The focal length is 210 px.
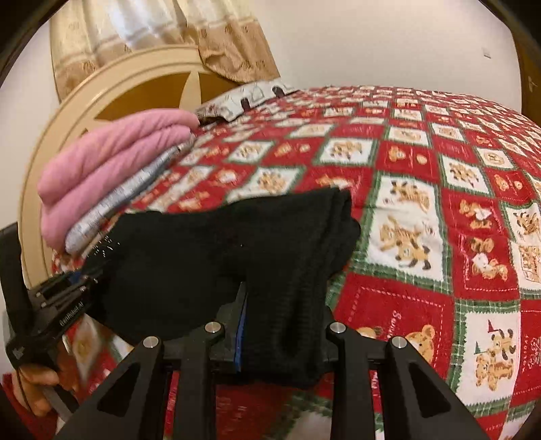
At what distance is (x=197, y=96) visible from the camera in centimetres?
89.2

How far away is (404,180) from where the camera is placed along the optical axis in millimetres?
209

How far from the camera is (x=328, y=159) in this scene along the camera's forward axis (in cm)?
28.3

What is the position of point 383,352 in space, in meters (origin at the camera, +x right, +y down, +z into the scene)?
(0.043, 0.047, 0.062)

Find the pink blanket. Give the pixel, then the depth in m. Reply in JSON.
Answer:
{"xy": [108, 162], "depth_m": 0.378}

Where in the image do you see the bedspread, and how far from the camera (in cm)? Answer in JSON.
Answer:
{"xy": [440, 203], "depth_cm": 17.1}

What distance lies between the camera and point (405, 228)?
16.2cm

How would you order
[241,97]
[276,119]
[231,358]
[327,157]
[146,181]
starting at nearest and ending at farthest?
[231,358] < [327,157] < [146,181] < [276,119] < [241,97]

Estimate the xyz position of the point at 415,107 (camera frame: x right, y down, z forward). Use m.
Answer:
(0.406, -0.357, 0.403)

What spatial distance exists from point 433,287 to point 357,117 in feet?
1.392

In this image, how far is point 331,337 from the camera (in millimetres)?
73

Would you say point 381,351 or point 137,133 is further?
point 137,133

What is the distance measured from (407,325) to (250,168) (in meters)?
0.307

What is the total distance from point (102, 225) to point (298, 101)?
0.803 m

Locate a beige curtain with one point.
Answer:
(162, 37)

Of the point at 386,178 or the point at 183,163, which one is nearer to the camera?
the point at 386,178

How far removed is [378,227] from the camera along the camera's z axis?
173 mm

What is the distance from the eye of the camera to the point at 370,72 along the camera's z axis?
115.3 cm

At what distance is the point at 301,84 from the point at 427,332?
194.4 cm

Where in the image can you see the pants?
(210, 257)

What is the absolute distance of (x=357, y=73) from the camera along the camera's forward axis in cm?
121.2
